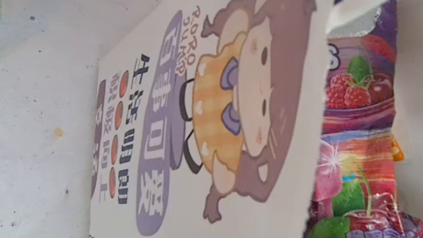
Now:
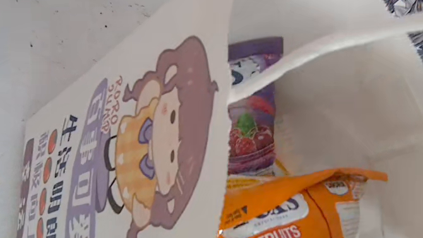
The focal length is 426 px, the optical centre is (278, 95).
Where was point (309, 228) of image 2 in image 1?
moved
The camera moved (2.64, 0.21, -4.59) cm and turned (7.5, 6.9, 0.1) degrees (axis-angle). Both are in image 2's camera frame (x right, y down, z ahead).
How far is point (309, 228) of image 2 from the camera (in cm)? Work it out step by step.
Match in image 1: it moved, so can't triangulate
Depth by eye ≈ 17.4 cm
